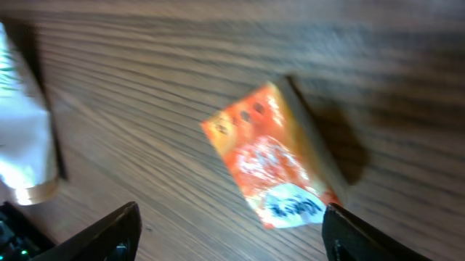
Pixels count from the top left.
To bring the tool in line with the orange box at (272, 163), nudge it right.
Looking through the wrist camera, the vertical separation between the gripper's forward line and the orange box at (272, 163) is 1 centimeter up.
